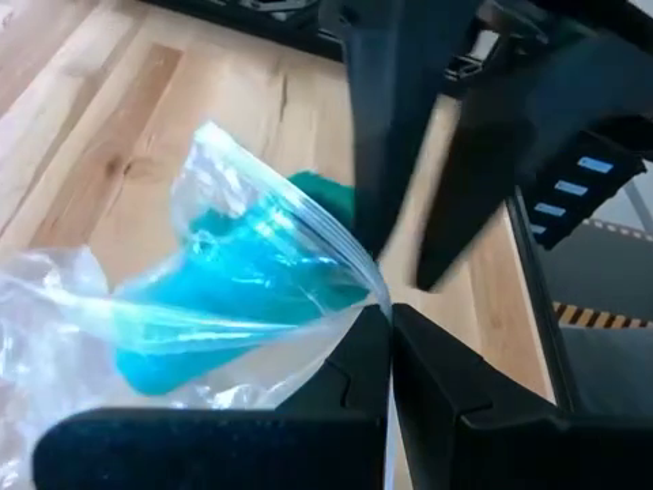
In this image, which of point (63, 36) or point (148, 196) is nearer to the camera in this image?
point (148, 196)

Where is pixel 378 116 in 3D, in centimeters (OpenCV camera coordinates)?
(1.3, -3.1, 10.7)

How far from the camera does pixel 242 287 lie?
0.13m

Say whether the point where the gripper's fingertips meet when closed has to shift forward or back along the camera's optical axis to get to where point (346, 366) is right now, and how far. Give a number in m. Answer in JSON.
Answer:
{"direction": "back", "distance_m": 0.038}

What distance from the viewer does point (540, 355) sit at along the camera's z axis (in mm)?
321

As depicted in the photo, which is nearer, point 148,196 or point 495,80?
point 495,80

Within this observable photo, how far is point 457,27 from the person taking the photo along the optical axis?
100 millimetres

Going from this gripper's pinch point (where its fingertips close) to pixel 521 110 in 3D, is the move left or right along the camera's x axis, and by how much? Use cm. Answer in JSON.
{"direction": "right", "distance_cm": 3.6}

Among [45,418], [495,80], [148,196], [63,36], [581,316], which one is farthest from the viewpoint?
[581,316]

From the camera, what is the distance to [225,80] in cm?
41.0

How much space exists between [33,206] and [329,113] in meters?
0.26

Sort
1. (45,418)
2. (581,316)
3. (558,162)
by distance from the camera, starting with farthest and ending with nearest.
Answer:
(581,316) > (558,162) > (45,418)

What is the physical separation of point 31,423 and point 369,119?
0.720ft

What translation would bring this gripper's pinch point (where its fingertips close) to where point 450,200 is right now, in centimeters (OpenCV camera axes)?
(2.0, -3.2, 1.0)

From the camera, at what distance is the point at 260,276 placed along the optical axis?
124mm

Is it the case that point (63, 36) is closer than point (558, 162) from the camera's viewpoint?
Yes

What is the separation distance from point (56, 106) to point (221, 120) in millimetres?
120

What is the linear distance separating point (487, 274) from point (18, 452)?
320 mm

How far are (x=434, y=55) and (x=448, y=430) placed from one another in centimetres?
8.1

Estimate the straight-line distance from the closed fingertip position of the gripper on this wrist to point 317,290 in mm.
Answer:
22

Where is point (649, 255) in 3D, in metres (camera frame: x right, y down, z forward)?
(1.287, 0.040, 1.693)

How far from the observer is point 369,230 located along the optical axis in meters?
0.12

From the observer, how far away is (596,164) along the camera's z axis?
547 millimetres

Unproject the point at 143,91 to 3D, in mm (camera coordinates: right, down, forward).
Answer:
(-152, -127, 371)

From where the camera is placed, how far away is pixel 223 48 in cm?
44.1

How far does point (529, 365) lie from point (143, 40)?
0.43 meters

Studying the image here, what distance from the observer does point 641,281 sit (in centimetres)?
157.2
